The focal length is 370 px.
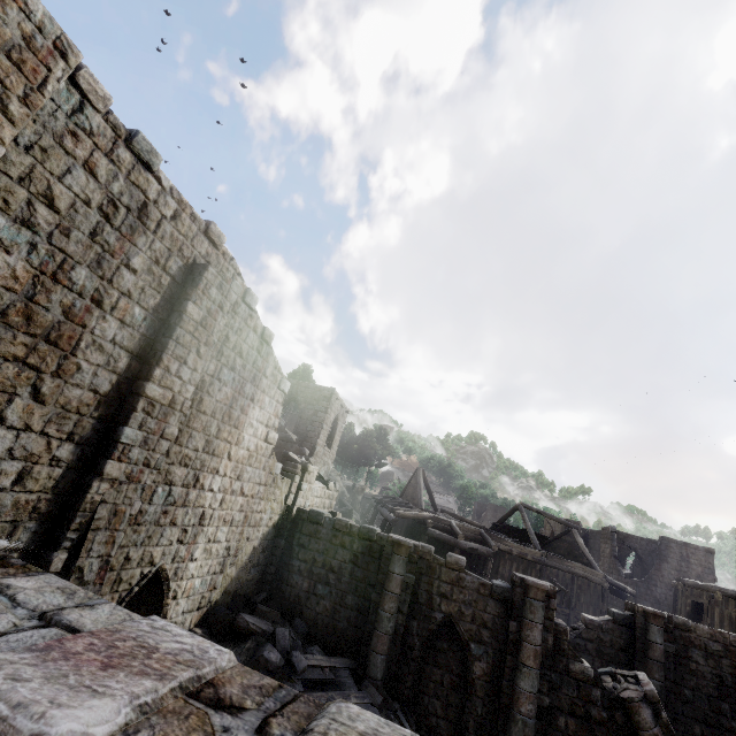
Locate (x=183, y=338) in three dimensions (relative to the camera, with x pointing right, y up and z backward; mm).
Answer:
(-4165, 662, -8305)

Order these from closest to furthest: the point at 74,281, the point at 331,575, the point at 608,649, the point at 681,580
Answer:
1. the point at 74,281
2. the point at 331,575
3. the point at 608,649
4. the point at 681,580

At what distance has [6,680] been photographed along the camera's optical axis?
45.2 inches

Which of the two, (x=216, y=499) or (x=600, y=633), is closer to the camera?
(x=216, y=499)

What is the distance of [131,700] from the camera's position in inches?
48.2

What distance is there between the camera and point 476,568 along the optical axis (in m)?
25.5

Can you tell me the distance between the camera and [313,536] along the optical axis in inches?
586

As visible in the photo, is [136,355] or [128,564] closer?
[136,355]

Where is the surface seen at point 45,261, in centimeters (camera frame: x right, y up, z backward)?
(-520, 171, -593)

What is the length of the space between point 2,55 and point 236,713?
303 inches

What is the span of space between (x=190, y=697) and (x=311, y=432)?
27277 millimetres

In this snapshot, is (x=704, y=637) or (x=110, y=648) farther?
(x=704, y=637)

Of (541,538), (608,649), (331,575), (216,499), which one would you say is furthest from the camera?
(541,538)

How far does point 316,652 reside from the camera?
12.2 metres

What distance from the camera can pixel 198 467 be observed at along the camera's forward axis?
32.9 ft

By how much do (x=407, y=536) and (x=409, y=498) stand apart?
4.71 meters

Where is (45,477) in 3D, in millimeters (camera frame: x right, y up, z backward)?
(-5667, -1929, -6465)

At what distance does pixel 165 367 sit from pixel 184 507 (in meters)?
4.16

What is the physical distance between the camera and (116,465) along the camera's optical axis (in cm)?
723

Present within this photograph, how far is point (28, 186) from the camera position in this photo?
557 cm

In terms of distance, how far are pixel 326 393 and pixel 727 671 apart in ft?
81.4

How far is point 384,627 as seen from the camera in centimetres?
1266

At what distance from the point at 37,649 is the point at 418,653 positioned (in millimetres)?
14582
